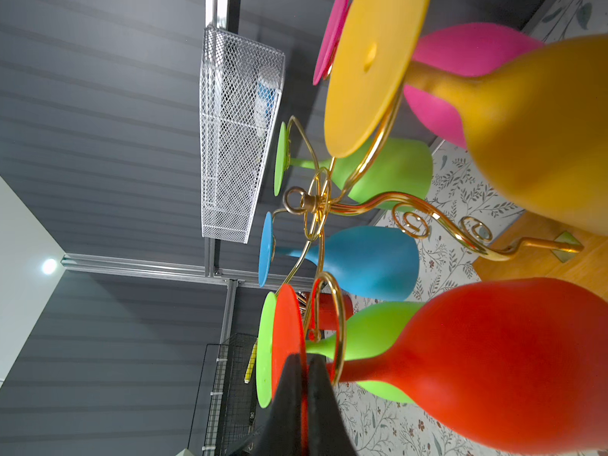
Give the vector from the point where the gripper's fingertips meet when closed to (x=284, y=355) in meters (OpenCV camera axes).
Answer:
(-0.008, 0.004, 0.018)

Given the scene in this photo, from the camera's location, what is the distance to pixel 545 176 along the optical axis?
0.374 feet

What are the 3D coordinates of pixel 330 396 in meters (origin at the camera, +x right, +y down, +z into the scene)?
(0.007, 0.044, 0.073)

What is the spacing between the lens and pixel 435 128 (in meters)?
0.211

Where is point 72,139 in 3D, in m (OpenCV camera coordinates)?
(-0.480, -0.173, 0.528)

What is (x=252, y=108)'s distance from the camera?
0.394 metres

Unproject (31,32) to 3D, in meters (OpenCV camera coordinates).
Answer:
(-0.411, -0.277, 0.381)

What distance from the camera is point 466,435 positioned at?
0.335 feet

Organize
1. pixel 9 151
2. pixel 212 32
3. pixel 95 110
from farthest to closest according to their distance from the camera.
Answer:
pixel 9 151
pixel 95 110
pixel 212 32

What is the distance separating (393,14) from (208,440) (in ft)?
3.166

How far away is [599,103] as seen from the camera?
0.317 feet

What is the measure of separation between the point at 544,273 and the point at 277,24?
484 millimetres

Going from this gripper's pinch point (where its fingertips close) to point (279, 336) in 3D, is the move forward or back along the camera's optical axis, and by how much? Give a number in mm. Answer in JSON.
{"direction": "forward", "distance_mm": 33}

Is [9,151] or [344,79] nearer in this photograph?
[344,79]

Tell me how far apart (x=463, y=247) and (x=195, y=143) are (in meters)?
0.561

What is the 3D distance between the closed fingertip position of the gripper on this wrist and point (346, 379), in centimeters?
2.9

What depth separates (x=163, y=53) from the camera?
0.412 meters

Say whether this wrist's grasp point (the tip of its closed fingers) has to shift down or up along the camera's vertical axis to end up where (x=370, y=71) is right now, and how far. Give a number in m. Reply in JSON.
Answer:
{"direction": "up", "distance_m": 0.102}

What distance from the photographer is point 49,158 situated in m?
0.565

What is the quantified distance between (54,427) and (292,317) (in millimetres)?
978

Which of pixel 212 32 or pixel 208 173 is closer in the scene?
pixel 212 32

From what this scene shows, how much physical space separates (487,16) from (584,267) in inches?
14.48

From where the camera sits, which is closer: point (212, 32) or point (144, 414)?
point (212, 32)

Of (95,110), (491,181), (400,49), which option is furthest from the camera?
(95,110)

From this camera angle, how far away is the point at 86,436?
0.691m

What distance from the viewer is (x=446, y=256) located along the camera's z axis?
0.475 metres

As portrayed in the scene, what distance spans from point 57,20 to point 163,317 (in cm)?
78.8
